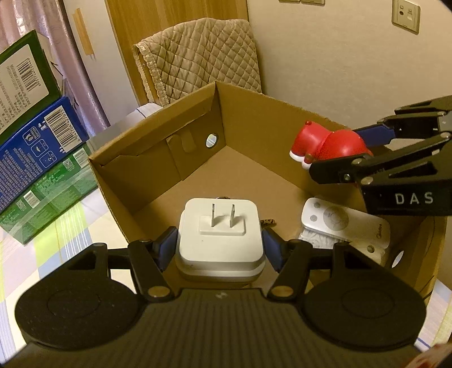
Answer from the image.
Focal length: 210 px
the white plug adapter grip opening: 5.4 centimetres
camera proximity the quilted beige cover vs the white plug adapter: the white plug adapter
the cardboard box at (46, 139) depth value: 24.5 centimetres
